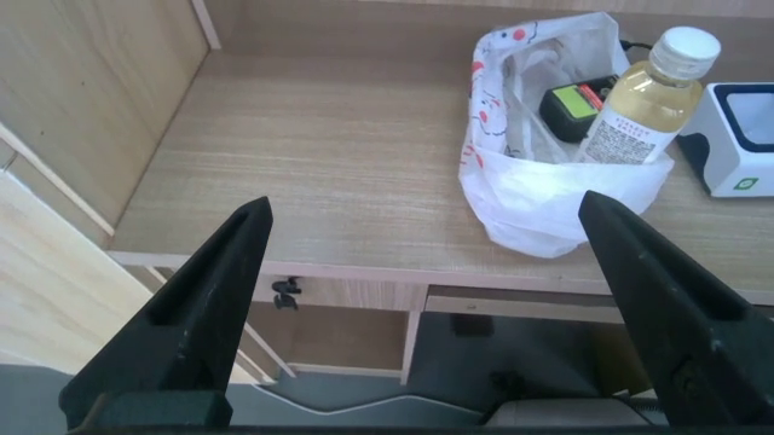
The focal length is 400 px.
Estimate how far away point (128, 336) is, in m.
0.078
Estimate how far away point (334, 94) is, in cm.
51.4
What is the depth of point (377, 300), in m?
0.486
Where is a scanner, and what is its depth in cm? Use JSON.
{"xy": [740, 151], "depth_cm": 39.5}
